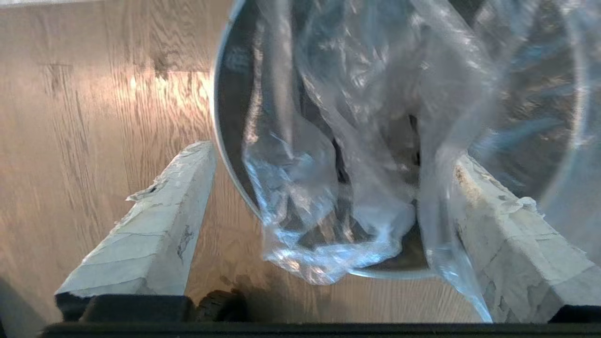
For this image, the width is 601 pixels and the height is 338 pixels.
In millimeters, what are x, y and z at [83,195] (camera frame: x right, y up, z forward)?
(-599, -69, 829)

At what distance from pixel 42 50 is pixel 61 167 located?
0.996 ft

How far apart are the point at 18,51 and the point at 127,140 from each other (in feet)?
1.36

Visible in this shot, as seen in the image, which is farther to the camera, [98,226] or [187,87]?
[98,226]

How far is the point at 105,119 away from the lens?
0.72 metres

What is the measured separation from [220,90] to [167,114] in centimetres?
48.6

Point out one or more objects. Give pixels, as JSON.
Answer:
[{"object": "bag", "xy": [356, 140]}]

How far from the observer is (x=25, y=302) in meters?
1.14

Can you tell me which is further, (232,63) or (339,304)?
(339,304)

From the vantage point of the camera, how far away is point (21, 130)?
2.842 ft

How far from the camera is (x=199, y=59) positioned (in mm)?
578

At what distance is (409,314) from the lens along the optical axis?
0.53m

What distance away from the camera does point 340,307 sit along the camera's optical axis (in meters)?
0.59

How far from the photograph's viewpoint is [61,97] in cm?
76.7

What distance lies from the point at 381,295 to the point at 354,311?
71mm

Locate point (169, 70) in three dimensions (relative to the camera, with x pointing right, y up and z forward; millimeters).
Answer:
(-266, 203, 612)

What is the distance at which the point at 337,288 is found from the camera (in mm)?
581

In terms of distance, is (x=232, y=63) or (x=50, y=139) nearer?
(x=232, y=63)
